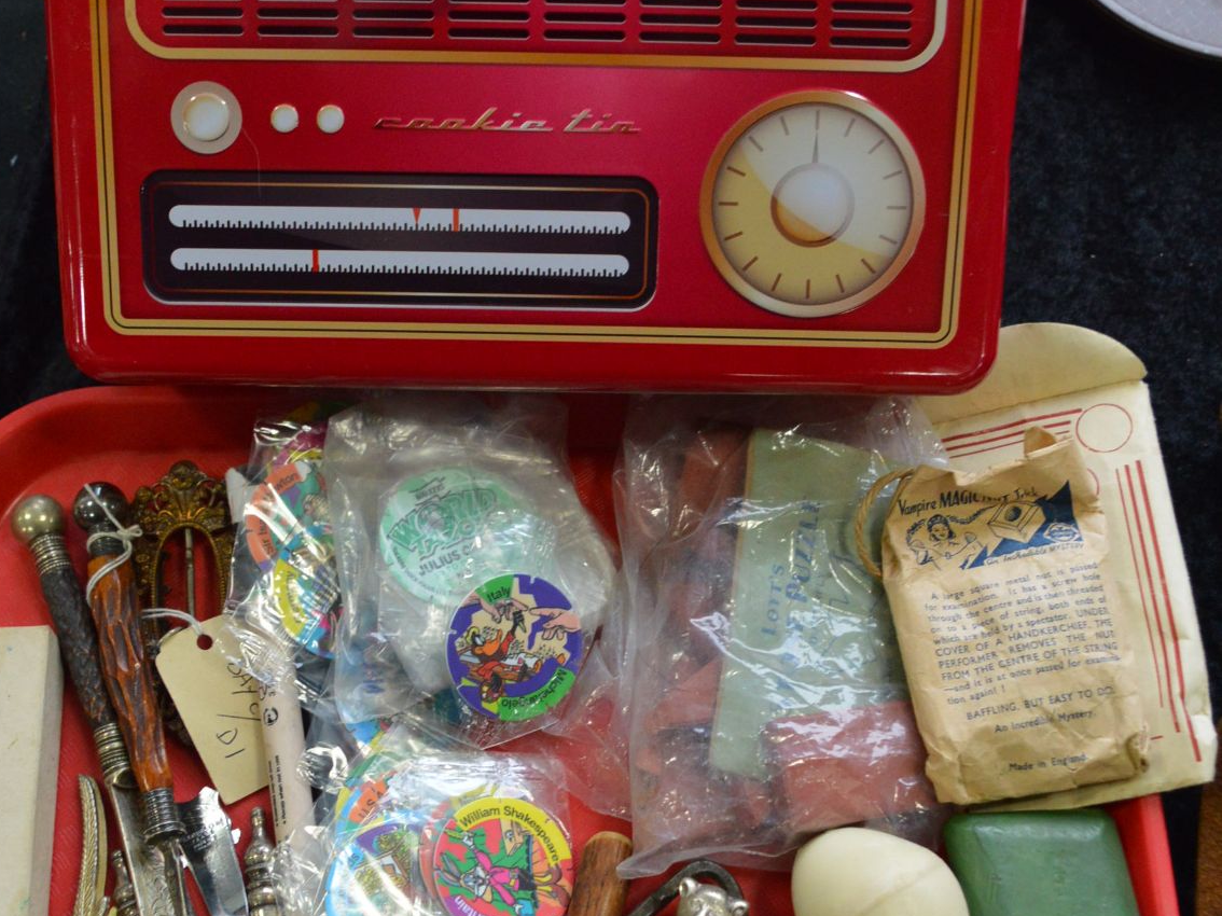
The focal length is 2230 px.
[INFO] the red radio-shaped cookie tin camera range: 57.9 centimeters.
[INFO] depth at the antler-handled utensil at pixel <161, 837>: 60.9 centimeters.
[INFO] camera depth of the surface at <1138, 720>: 60.4 centimeters.
